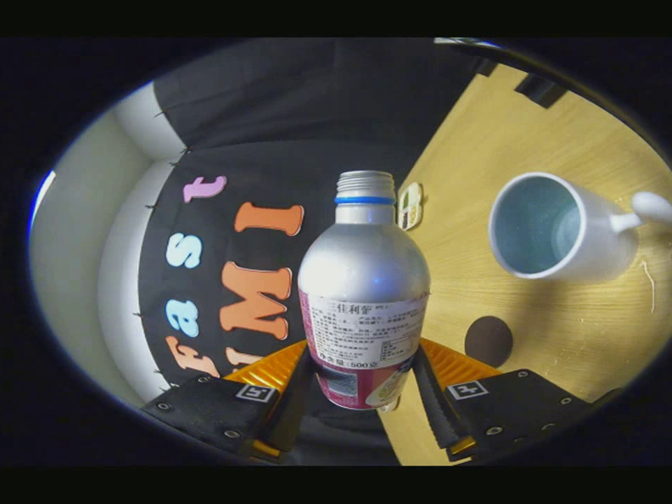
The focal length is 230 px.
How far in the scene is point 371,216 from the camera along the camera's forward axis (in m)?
0.100

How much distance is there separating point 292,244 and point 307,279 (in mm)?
847

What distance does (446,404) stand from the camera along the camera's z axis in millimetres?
60

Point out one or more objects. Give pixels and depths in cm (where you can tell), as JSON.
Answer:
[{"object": "cup", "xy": [553, 228]}, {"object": "bottle", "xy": [363, 280], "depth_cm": 8.9}, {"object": "wooden table", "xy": [574, 329]}]

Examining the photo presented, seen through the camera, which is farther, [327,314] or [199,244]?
[199,244]

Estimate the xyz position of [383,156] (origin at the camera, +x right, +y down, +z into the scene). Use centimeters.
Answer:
(20.3, -48.9, 92.0)

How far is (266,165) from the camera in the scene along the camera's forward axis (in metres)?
0.949

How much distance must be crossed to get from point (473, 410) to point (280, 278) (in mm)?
908

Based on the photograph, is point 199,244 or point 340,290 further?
point 199,244

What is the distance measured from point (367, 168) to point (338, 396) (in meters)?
0.977

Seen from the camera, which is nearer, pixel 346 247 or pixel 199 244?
pixel 346 247

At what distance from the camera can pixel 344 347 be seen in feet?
0.322

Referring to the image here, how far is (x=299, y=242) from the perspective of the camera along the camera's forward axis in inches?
36.69

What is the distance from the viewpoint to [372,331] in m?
0.093

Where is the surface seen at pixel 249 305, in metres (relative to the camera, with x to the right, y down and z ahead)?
(-0.367, 0.253, 0.894)

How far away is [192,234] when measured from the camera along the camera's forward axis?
3.075 ft

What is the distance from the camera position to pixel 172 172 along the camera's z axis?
3.172 ft

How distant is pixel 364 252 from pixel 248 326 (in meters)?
0.950
